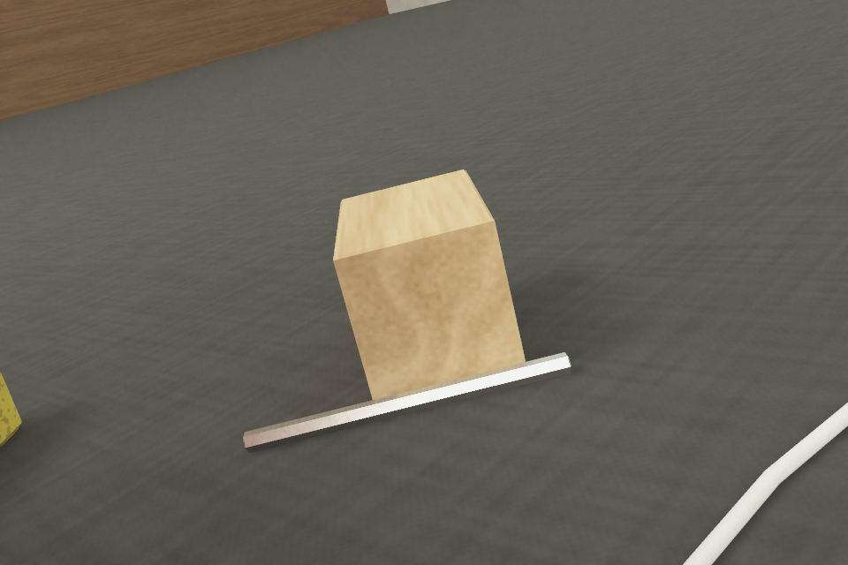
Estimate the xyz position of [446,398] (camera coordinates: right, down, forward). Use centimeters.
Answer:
(0.5, 2.8, 21.5)

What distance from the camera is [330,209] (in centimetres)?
45.9

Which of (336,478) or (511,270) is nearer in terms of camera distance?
(336,478)

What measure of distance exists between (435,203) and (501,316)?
0.128ft

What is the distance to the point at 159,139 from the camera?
1.057 metres

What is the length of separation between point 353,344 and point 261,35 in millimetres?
3947

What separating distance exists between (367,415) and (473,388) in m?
0.027

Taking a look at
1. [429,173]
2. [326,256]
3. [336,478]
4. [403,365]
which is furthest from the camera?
[429,173]

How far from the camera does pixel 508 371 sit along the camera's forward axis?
21.6cm

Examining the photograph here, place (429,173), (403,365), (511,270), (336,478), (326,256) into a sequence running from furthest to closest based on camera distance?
(429,173)
(326,256)
(511,270)
(403,365)
(336,478)

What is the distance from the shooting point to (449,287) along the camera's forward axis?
0.214 metres

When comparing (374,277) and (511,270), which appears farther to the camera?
(511,270)

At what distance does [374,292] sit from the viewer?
0.699 ft

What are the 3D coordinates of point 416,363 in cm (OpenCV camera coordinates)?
(-0.2, 2.0, 21.9)

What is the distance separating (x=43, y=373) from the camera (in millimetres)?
315

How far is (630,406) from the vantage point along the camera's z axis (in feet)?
0.639

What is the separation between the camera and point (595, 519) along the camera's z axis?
0.524 ft

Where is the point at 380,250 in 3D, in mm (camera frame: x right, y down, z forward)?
(-10, -8, 210)

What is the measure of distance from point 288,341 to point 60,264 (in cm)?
26.0

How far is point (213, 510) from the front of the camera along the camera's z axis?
0.640 feet

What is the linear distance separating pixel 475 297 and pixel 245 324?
0.410 ft

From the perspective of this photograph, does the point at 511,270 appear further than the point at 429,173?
No

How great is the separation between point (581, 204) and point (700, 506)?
0.213 metres
